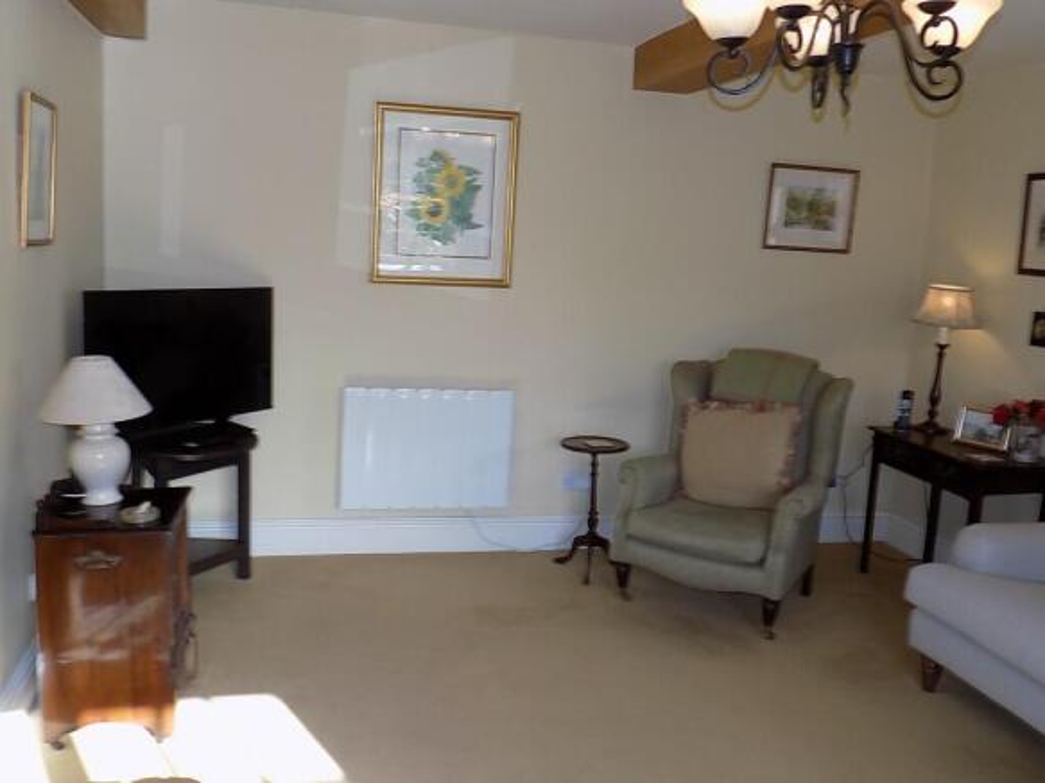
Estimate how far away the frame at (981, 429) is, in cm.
411.2
